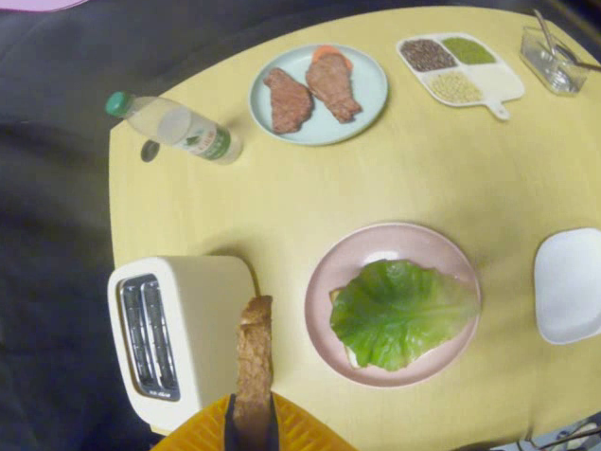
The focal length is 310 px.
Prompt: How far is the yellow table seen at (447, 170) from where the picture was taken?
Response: 0.365 m

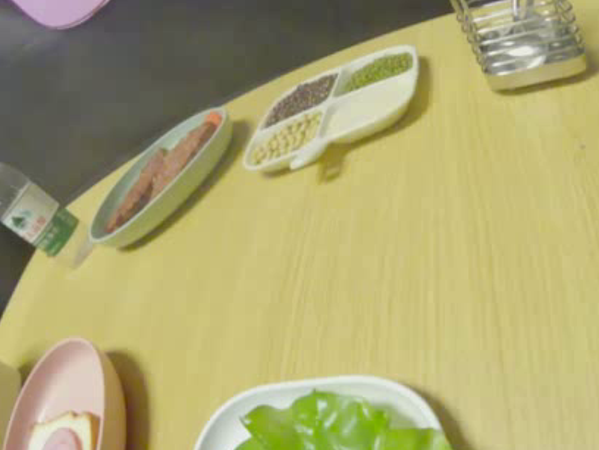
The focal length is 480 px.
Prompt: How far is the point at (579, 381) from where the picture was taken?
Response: 0.148 m

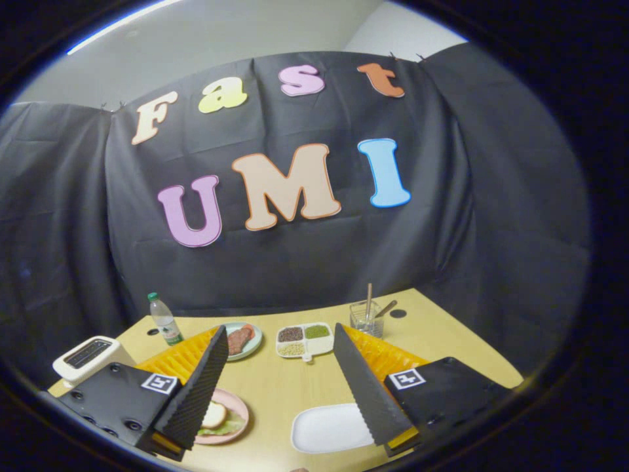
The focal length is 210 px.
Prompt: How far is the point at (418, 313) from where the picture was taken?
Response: 0.614 m

